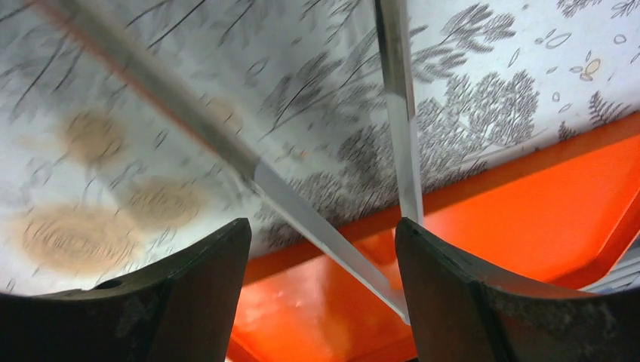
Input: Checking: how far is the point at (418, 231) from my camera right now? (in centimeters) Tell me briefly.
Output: Roughly 12.0cm from the viewpoint.
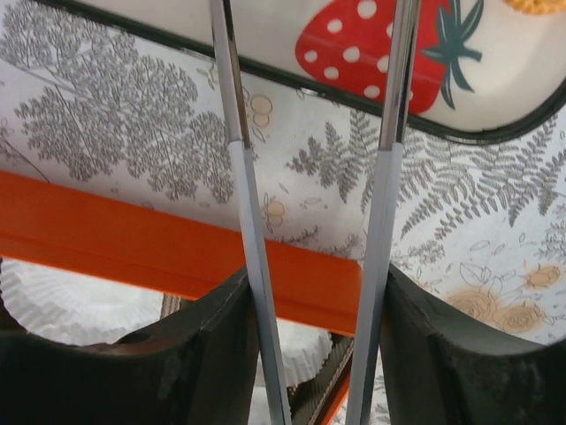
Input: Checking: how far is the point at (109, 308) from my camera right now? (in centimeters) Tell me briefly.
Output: Roughly 25.8cm from the viewpoint.
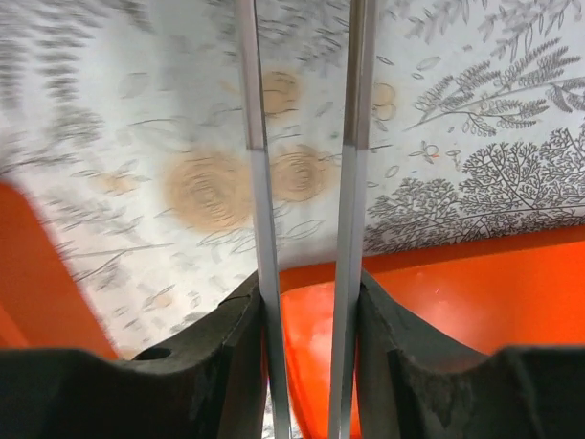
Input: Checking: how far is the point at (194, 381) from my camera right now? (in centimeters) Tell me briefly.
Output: Roughly 5.3cm from the viewpoint.
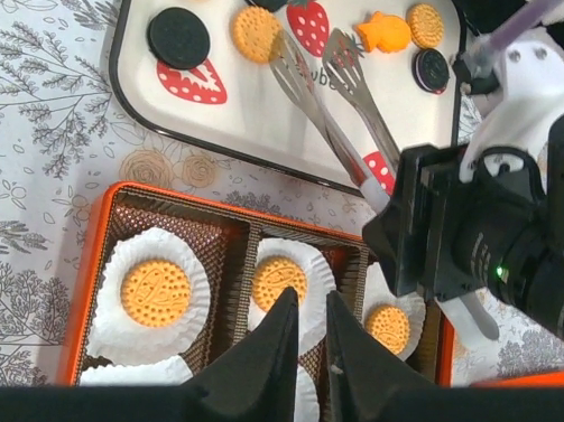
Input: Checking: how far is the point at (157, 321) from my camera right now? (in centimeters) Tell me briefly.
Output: Roughly 34.9cm from the viewpoint.
